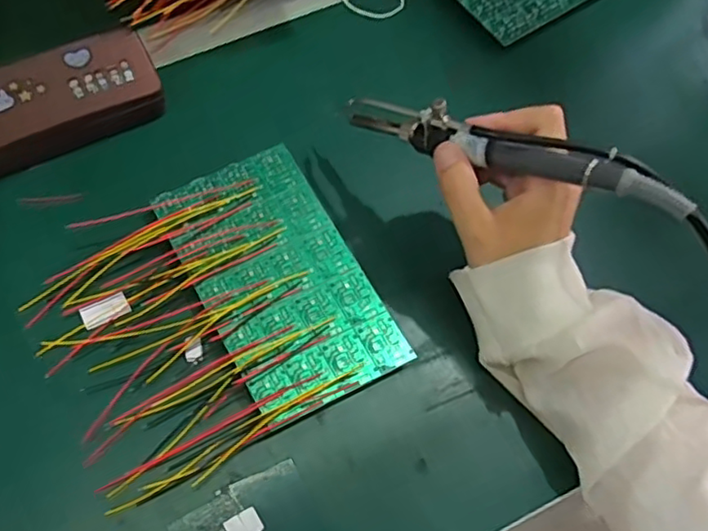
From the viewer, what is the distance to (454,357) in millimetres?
393

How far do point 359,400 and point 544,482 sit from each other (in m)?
0.118

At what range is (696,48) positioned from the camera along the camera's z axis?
21.88 inches

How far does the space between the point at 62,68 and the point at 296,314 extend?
0.759 feet

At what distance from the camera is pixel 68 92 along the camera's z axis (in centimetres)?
38.2

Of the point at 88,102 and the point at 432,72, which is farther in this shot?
the point at 432,72

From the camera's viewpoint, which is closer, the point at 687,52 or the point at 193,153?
the point at 193,153

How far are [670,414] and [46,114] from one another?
1.364 ft

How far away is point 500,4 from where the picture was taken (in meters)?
0.521

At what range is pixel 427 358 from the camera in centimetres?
38.9

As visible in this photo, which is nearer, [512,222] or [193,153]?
[512,222]

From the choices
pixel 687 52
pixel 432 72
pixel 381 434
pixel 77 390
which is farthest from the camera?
pixel 687 52

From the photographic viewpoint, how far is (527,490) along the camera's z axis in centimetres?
36.4

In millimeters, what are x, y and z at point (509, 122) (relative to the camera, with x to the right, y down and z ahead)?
(80, -75, 358)

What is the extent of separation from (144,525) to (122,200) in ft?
0.705

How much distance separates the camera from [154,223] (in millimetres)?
375

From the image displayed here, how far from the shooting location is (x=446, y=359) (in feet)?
1.287

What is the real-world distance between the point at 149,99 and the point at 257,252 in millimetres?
135

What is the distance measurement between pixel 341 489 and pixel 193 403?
10.3 cm

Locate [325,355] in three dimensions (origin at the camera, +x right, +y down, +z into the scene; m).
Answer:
(-0.019, 0.056, 0.362)

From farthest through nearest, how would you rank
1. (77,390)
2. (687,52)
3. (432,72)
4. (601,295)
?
(687,52) → (432,72) → (601,295) → (77,390)

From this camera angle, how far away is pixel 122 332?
34.7cm

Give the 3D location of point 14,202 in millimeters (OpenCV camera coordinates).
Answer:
(-226, -44, 364)
